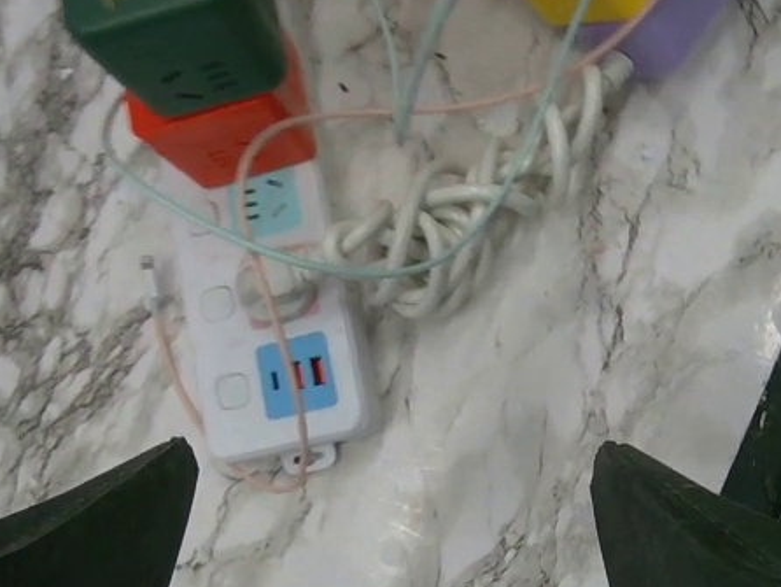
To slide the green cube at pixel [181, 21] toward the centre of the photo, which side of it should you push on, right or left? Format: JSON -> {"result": "left"}
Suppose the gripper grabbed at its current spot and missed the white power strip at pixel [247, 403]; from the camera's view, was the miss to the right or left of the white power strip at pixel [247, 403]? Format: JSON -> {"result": "right"}
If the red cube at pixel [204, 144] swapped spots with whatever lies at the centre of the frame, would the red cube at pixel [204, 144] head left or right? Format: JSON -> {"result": "right"}
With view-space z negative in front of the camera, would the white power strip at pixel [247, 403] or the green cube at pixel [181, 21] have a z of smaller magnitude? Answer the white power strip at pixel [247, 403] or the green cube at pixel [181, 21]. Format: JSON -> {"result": "the green cube"}
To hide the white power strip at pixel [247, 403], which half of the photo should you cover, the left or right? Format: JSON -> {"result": "left"}
